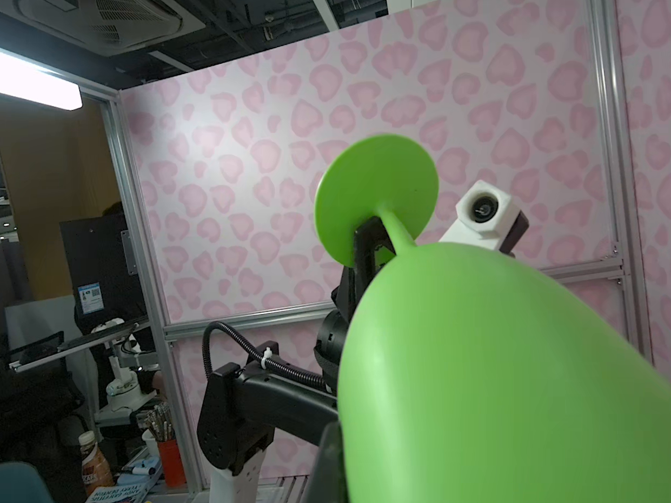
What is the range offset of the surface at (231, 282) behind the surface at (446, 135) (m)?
The surface at (231, 282) sits 0.151m further back.
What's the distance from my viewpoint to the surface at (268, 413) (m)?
Looks like 0.410m.
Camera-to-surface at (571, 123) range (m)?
About 0.677m.
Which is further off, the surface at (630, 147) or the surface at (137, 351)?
The surface at (137, 351), I'd say.
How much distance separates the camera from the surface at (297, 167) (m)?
Maybe 0.813m.
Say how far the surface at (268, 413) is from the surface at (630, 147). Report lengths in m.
Approximately 0.742m.
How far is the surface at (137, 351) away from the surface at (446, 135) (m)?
The distance is about 1.004m.
